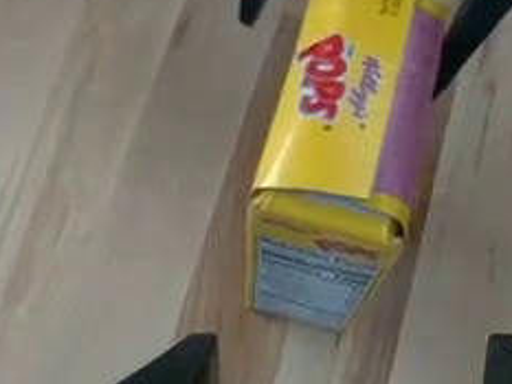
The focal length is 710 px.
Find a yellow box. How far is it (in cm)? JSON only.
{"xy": [352, 119], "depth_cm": 17.6}
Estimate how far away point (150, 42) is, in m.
0.325
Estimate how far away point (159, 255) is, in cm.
29.5
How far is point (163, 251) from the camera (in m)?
0.295
